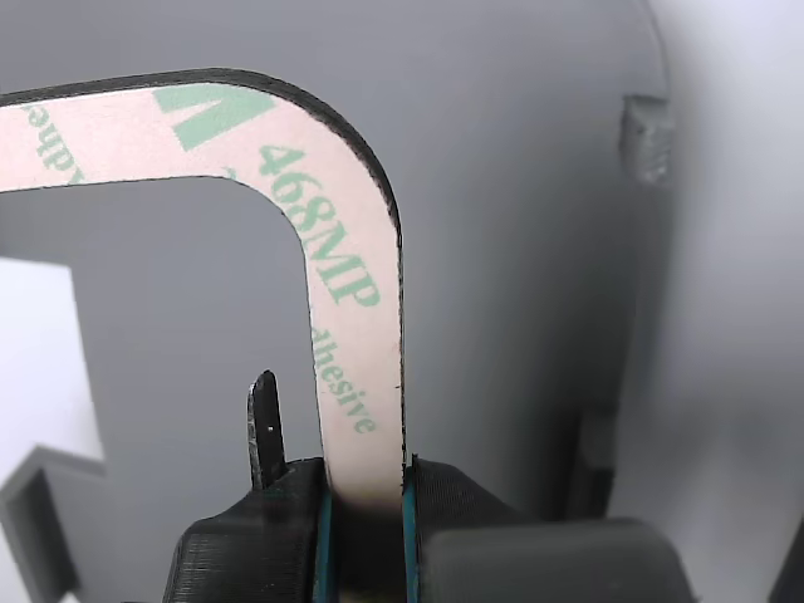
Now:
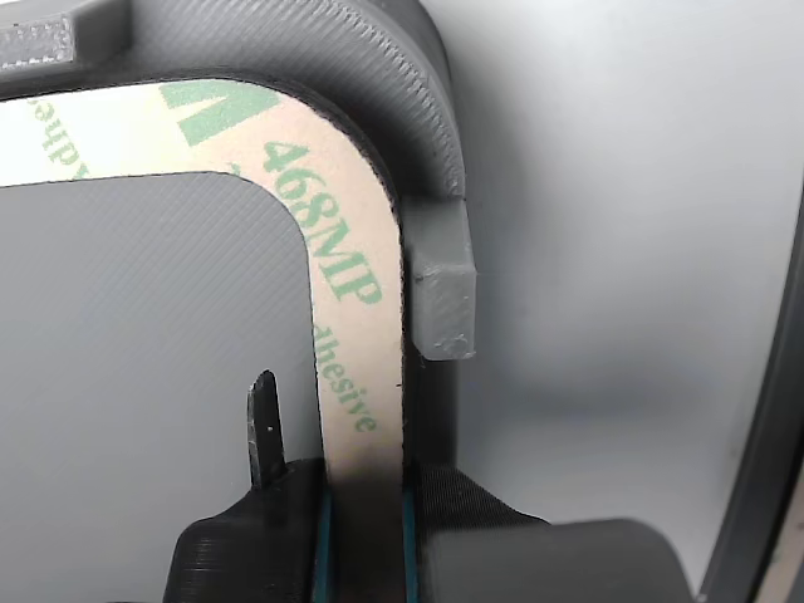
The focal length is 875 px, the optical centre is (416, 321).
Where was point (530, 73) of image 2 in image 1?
[711, 40]
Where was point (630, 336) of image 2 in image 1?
[772, 259]
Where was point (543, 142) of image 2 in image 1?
[717, 94]
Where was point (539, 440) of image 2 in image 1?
[695, 340]
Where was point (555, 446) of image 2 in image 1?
[707, 348]
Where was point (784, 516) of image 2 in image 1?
out of view
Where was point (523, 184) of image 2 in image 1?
[701, 123]
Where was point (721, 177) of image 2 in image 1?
out of view
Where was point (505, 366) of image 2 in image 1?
[676, 270]
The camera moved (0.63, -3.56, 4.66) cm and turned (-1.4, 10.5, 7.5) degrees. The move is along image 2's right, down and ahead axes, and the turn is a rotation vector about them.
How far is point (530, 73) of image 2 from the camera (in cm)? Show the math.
Same point in image 1: (711, 40)
Lens distortion: too large to triangulate
Estimated depth ≈ 15.6 cm
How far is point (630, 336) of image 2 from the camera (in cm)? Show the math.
Same point in image 1: (772, 259)
Lens distortion: too large to triangulate
Estimated depth ≈ 18.6 cm
